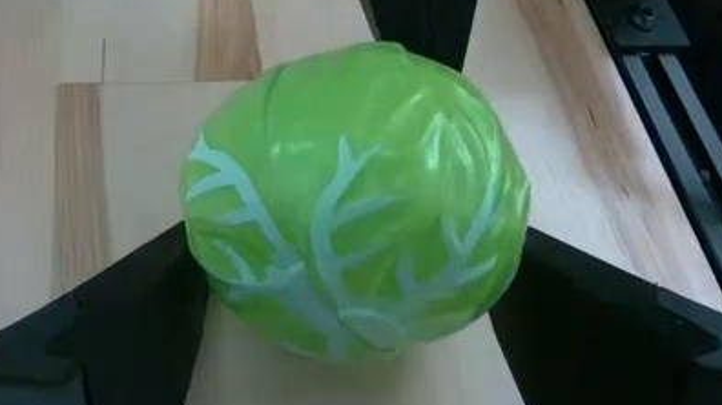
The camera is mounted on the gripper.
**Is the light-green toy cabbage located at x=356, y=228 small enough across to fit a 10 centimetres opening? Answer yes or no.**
yes

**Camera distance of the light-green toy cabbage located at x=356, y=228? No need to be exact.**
The light-green toy cabbage located at x=356, y=228 sits 0.07 metres from the camera.

